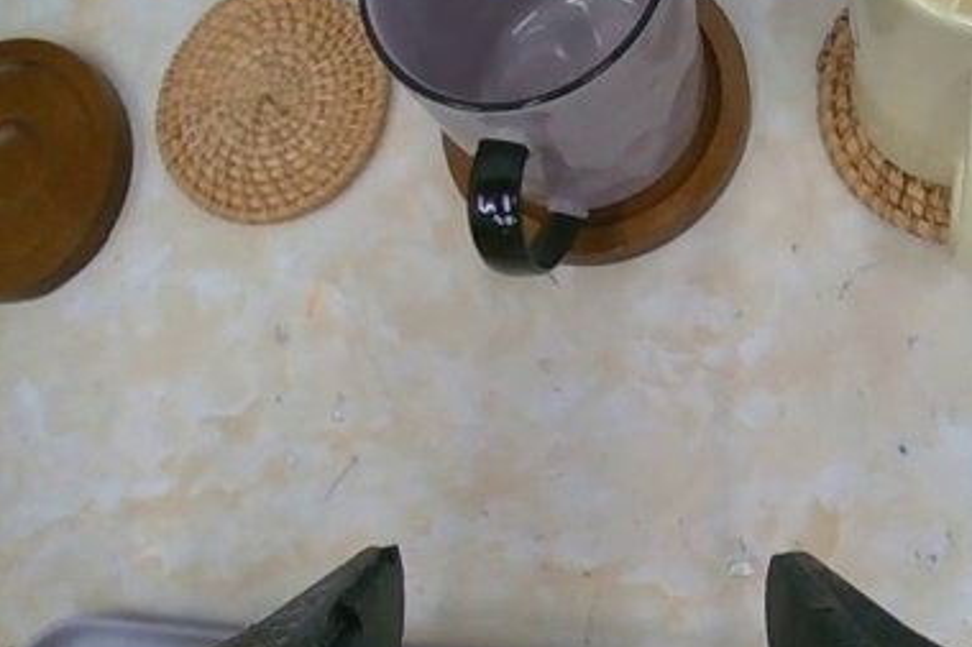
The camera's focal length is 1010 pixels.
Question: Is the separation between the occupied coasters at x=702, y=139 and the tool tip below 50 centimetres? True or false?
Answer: True.

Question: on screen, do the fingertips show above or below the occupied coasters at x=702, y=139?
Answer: Below.

